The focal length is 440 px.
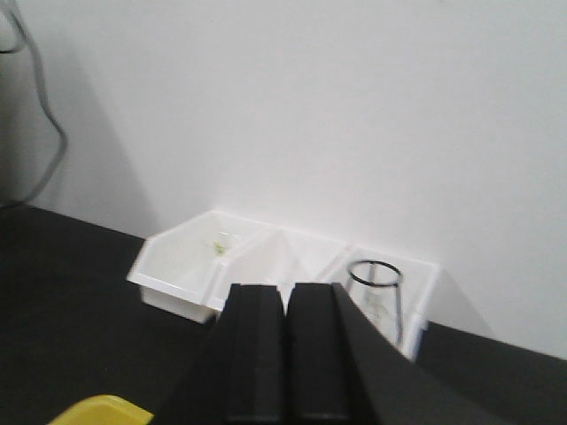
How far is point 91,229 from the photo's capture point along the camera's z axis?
1.078 m

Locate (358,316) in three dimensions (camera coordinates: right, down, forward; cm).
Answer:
(1.7, 2.8, 10.2)

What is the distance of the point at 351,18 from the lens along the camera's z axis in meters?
0.702

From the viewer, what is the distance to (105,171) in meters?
1.044

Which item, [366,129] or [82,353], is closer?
[82,353]

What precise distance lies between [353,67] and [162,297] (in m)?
0.500

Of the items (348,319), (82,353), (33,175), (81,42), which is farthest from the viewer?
(33,175)

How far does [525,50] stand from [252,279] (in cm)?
55.1

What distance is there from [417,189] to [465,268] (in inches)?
5.91

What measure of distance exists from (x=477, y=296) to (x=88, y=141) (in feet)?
2.930

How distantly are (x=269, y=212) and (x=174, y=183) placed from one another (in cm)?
23.9

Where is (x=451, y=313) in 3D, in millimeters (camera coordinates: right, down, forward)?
(286, 198, 751)

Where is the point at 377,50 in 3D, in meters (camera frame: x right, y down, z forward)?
(0.149, -0.234, 0.696)

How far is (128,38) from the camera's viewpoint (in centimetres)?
91.7

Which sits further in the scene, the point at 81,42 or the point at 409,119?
the point at 81,42

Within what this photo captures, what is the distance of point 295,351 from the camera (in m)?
0.091

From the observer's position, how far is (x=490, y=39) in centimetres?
62.4

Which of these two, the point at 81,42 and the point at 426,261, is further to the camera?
the point at 81,42

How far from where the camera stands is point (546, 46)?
597mm

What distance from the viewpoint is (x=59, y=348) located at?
2.163 ft

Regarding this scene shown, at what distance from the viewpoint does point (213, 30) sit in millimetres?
820

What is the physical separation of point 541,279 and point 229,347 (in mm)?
716

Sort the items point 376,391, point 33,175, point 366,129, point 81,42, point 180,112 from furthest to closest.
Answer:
point 33,175, point 81,42, point 180,112, point 366,129, point 376,391
